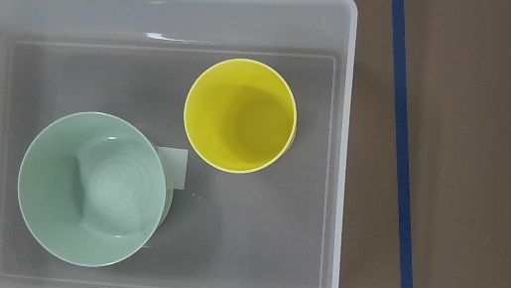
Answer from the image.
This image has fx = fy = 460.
Edge to edge, the mint-green bowl spans 11.7 centimetres.
